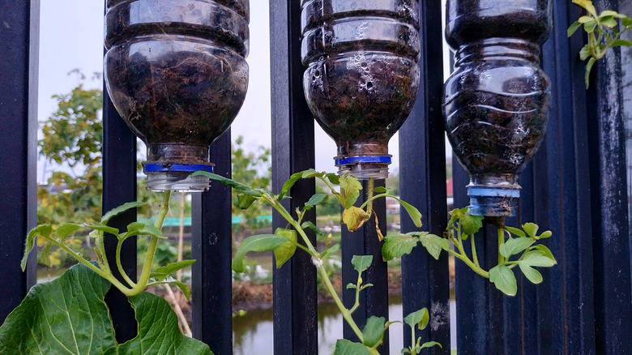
Distance of the blue plastic ring @ (176, 168) relative to the plant stem @ (152, 246)?

Looks like 1.9 in.

Estimate the real-world distance between the bottle mouth @ (176, 177) and the vertical metal post @ (117, 198).

It comes to 2.7 in.

From where the camera stands, is the plant stem @ (152, 246) or pixel (429, 216) closer?

It's the plant stem @ (152, 246).

is the blue plastic ring @ (176, 168) more distant from the lens than pixel (476, 19)
(yes/no)

no

Let me know whether the bottle mouth @ (176, 177) is farther from the camera than 8 in. (yes/no)

yes

